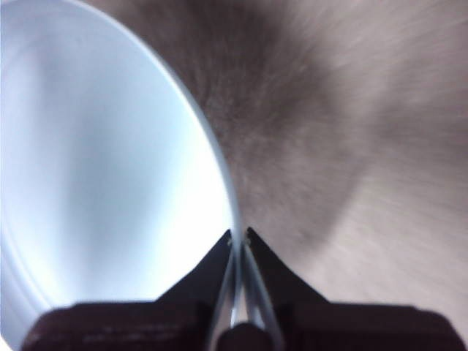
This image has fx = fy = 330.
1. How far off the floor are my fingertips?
approx. 6.6 cm
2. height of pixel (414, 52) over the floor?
approx. 0.0 cm
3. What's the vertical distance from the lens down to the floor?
approx. 18.1 cm
